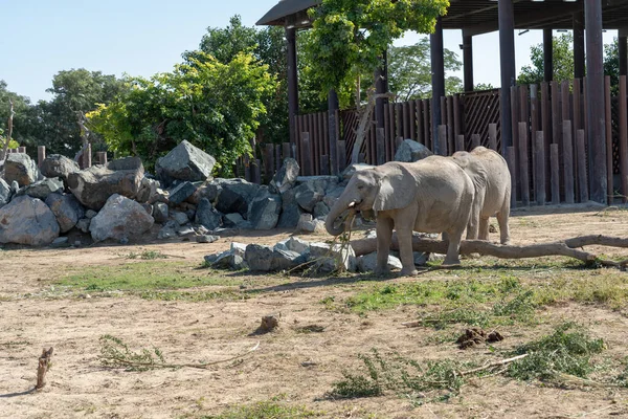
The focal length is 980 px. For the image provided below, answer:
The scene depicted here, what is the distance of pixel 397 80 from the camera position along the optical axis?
41656 mm

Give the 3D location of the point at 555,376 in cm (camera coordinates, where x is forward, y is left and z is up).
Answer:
(618, -153, -106)

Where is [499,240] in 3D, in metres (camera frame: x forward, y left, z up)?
(14.30, -2.72, -0.45)

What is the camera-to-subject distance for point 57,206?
61.7 ft

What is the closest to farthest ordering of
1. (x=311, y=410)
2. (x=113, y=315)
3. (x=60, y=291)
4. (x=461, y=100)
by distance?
1. (x=311, y=410)
2. (x=113, y=315)
3. (x=60, y=291)
4. (x=461, y=100)

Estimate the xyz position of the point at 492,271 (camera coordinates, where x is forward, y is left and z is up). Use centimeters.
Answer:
(1120, -205, -72)

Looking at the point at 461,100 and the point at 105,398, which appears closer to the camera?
the point at 105,398

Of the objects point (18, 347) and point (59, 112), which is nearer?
point (18, 347)

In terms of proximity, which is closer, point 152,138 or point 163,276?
point 163,276

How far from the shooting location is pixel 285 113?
34.8 m

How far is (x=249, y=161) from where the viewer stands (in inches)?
1188

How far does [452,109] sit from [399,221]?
13.6 metres

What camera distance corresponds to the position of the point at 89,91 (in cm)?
5369

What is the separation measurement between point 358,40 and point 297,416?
18093mm

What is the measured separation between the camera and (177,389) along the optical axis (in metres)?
6.70

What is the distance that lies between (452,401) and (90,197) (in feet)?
46.2

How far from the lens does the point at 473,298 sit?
9.36 metres

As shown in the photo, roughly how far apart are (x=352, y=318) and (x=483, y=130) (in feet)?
51.7

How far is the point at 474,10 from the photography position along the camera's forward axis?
28094mm

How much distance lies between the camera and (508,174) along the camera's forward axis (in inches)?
533

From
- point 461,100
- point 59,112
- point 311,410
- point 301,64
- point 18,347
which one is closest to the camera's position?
point 311,410

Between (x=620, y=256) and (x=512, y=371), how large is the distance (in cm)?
582

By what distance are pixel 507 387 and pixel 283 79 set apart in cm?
3029
